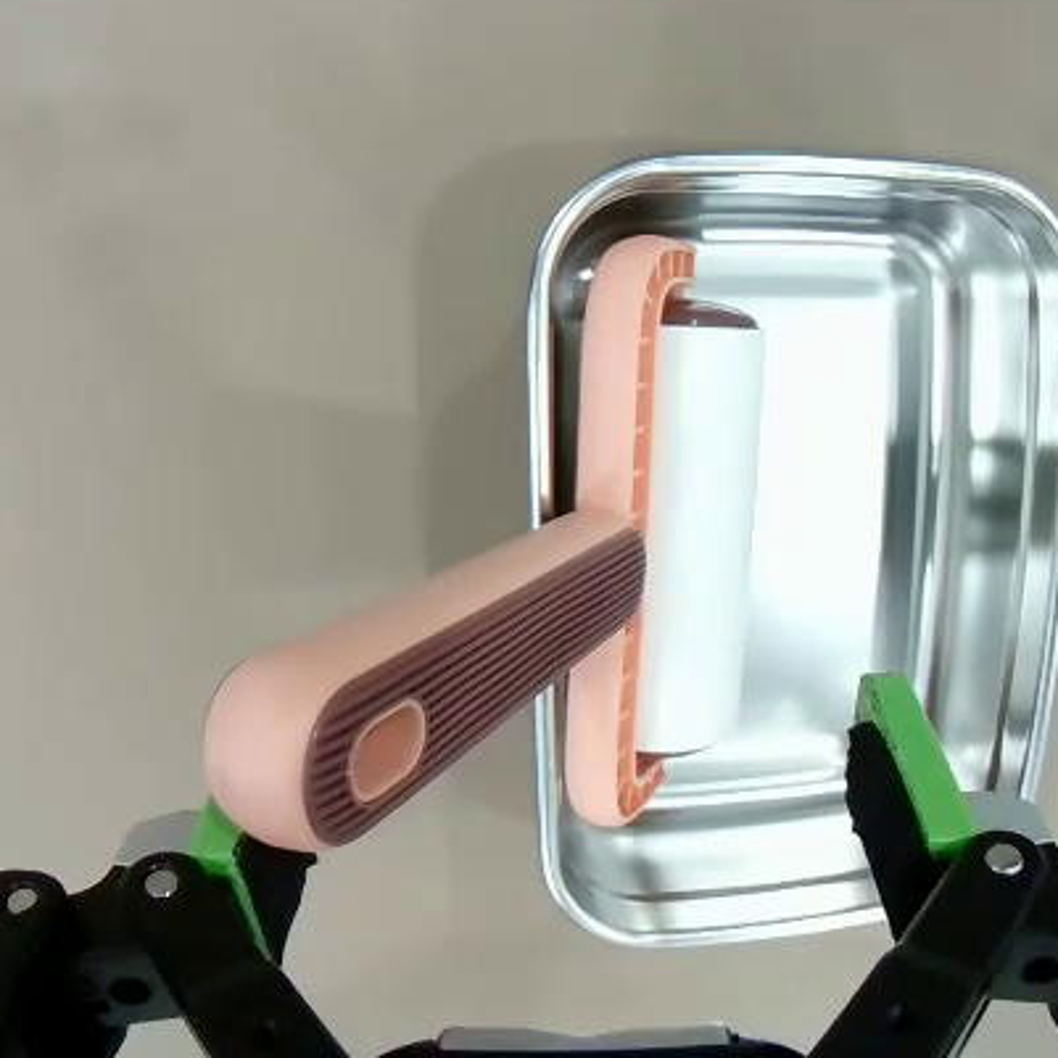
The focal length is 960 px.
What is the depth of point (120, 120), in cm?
22.8
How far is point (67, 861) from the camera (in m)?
0.256
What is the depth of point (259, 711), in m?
0.100
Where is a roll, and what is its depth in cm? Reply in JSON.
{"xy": [695, 610], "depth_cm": 20.8}
